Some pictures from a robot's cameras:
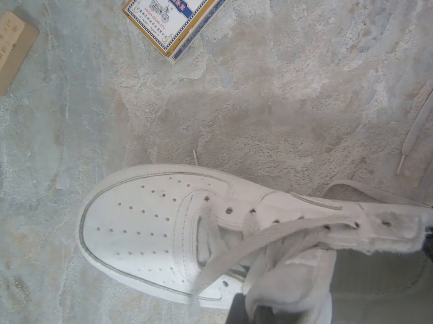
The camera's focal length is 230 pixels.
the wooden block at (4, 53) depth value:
25.5 centimetres
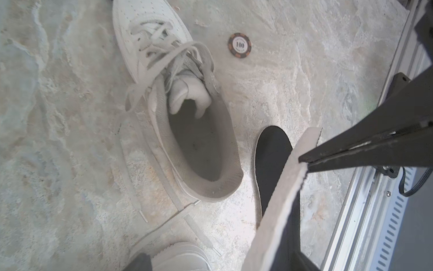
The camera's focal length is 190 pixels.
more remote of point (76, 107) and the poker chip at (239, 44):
the poker chip at (239, 44)
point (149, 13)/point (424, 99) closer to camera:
point (424, 99)
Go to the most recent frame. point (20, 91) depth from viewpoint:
23.9 centimetres
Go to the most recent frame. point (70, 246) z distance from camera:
22.9 centimetres
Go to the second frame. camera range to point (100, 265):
23.2 centimetres
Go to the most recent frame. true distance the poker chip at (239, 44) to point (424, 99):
27.6 centimetres
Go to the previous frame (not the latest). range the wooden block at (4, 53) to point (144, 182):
19.7 centimetres
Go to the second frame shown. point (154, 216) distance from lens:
25.5 centimetres
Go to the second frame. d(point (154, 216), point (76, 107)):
16.3 centimetres
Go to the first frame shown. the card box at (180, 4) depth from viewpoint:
21.5 centimetres
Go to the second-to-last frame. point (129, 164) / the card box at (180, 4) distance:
14.8 centimetres
